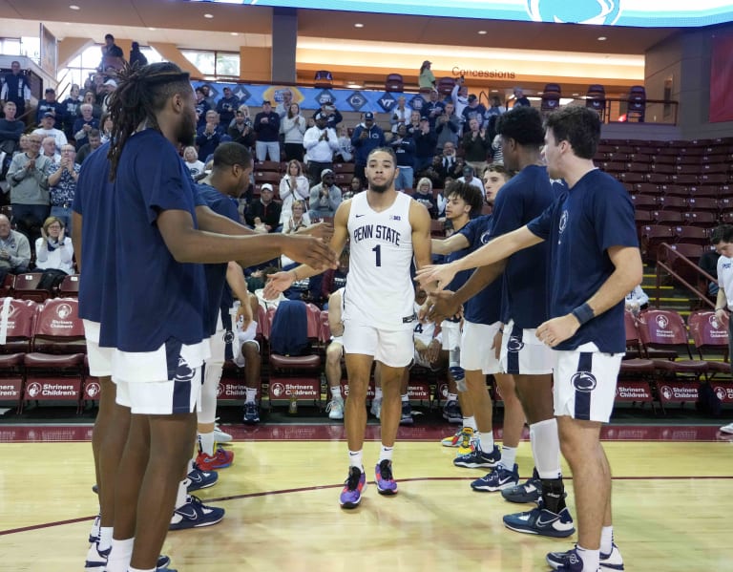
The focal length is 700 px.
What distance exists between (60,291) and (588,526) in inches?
271

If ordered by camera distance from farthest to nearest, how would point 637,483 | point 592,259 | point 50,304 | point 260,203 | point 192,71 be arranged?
1. point 192,71
2. point 260,203
3. point 50,304
4. point 637,483
5. point 592,259

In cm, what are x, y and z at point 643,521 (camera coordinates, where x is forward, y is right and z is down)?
(404, 161, 136)

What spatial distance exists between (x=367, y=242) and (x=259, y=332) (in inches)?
128

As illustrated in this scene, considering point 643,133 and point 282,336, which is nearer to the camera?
point 282,336

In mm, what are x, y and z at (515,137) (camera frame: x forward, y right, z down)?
(4230, 905, -902)

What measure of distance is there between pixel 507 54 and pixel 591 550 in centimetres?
2531

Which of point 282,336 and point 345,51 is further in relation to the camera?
point 345,51

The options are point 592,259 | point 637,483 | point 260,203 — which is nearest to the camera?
point 592,259

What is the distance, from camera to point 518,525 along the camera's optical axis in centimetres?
389

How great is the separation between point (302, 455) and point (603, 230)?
3.32 meters

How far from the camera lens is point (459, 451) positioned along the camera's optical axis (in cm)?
567

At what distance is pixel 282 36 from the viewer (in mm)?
19719

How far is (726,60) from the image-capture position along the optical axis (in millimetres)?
20078

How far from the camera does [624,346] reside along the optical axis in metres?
3.02

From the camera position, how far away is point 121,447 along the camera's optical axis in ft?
9.36

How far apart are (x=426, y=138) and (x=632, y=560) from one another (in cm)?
1121

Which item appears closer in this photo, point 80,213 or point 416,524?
point 80,213

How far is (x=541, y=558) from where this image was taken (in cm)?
353

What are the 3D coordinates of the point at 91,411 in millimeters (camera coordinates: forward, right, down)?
(6895, -2718, 1234)

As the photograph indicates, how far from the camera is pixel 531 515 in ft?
12.9

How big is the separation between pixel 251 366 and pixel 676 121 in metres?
18.5

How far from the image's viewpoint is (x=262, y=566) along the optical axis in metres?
3.34
